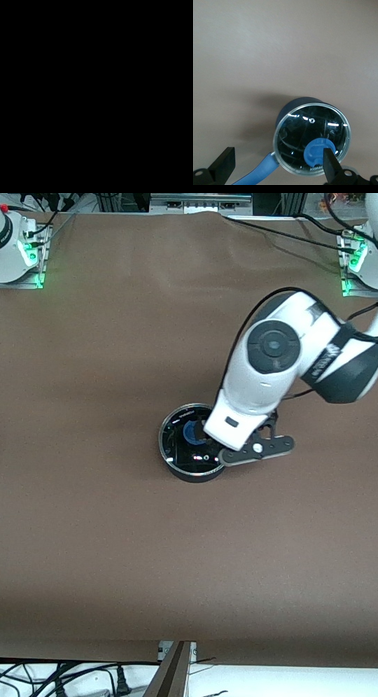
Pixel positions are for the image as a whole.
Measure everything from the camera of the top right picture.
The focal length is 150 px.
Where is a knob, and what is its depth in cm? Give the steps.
Pixel: (316, 150)
Endpoints: (305, 161), (331, 141)
Apparent size = sqrt((331 - 305)^2 + (161 - 141)^2) = 33 px
True size ≈ 6.1 cm
Distance from the camera = focal length * true size / apparent size = 150 * 6.1 / 33 = 27.7 cm
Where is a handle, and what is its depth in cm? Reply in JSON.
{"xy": [259, 173], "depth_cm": 32.0}
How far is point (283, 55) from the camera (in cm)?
36.6
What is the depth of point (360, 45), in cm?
38.5
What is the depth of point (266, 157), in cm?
33.8
